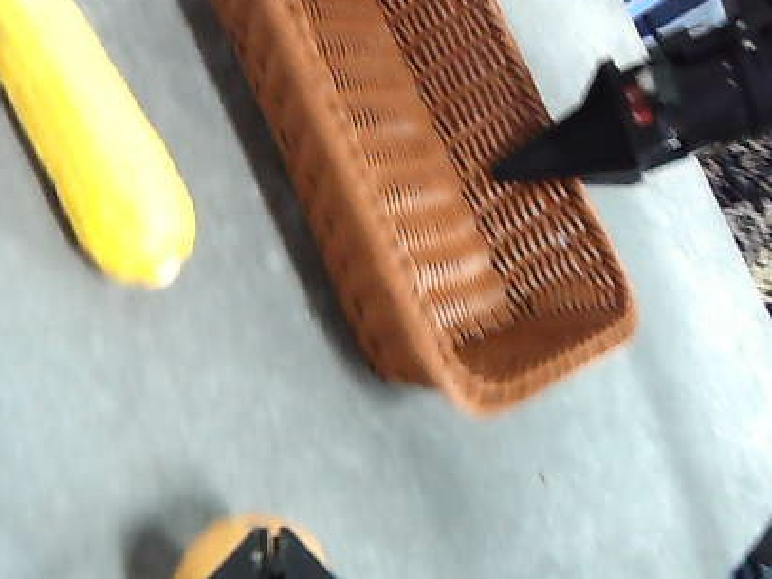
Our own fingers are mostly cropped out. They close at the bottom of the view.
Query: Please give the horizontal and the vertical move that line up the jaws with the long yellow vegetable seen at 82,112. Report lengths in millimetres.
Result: 69 mm left and 53 mm up
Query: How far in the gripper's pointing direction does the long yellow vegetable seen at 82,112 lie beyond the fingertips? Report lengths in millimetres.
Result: 219 mm
